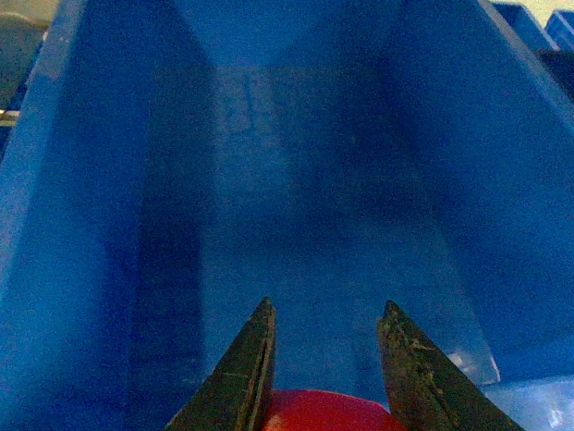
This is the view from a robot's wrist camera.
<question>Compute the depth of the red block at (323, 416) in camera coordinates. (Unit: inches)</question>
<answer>Maybe 2.8 inches.</answer>
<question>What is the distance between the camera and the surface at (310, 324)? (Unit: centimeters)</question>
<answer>The camera is 31.2 centimeters from the surface at (310, 324).</answer>
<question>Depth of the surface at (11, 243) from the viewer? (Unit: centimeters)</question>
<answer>The camera is 16.0 centimeters from the surface at (11, 243).</answer>
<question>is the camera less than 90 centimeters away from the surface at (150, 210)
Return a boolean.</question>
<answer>True</answer>
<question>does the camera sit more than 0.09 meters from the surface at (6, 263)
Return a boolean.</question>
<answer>True</answer>
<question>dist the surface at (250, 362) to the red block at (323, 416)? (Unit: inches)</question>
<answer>0.7 inches or so.</answer>
